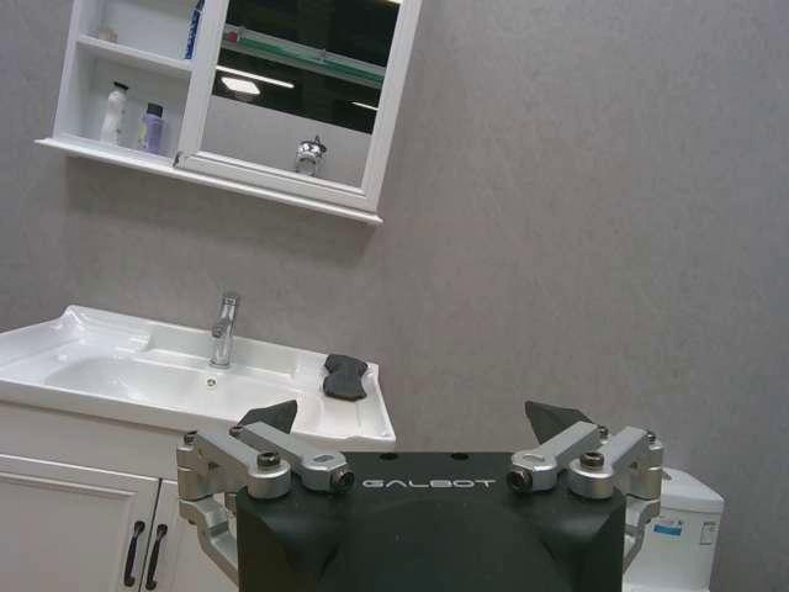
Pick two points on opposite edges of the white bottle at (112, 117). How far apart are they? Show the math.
Actual size ≈ 14.0 cm
Edges: (109, 142), (118, 82)
Size in the image = √((118 − 109)² + (142 − 82)²) = 61 px
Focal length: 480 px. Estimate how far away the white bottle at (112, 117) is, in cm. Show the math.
Depth = focal length × actual size ÷ size in the image = 480 × 14.0 ÷ 61 = 110.2 cm
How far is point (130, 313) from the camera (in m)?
1.212
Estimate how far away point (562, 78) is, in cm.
125.1
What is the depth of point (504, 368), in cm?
133.0
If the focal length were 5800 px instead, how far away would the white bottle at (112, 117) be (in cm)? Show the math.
Depth = focal length × actual size ÷ size in the image = 5800 × 14.0 ÷ 61 = 1331.1 cm
